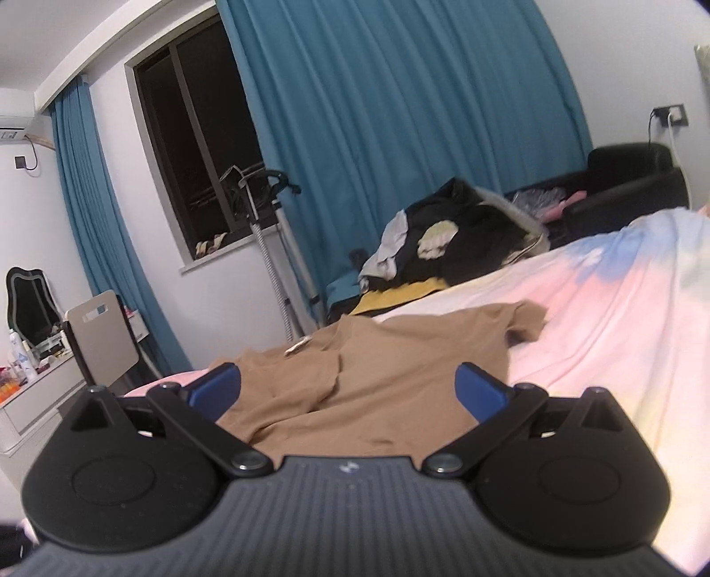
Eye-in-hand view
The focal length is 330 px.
what depth is point (96, 220) at About 1.56m
Which is farther out, point (245, 316) or point (309, 282)? Point (245, 316)
Give me the depth of the teal curtain near (400, 111). About 1.39m
As seen in the photo, which lies farther from the camera: point (308, 374) or point (553, 320)? Point (308, 374)
i need the depth for point (166, 403) About 0.07m
Point (337, 104) — depth? About 1.39m
dist point (245, 316) to the teal curtain near (400, 111)? About 1.34m
